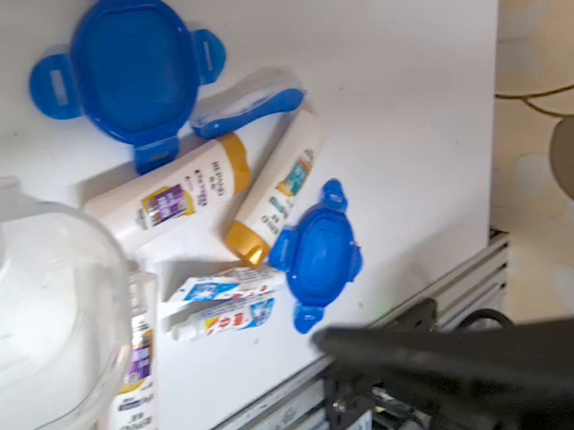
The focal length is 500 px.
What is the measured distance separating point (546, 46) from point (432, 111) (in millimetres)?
225

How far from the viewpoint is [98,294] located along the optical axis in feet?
0.986

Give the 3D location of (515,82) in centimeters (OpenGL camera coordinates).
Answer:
(30.2, 16.7, -69.5)

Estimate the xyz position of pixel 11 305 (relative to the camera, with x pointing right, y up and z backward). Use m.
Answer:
(-0.156, -0.048, -0.266)

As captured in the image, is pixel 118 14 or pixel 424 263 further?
pixel 424 263

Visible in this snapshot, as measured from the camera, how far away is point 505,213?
74.8 cm

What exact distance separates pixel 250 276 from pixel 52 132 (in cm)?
17.9

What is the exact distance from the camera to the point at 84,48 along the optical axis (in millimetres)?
269

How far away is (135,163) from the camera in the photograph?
0.308m

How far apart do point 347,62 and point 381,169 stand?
0.109 metres

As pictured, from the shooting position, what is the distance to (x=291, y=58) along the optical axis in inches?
15.32

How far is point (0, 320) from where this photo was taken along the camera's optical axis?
0.263 m

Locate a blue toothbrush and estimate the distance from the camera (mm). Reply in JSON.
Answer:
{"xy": [250, 113], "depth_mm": 356}

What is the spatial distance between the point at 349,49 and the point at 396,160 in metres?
0.128

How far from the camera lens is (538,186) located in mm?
708

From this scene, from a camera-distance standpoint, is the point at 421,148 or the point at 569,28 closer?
the point at 421,148

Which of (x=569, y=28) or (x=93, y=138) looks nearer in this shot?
(x=93, y=138)

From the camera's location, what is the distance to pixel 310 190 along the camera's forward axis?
1.408 feet
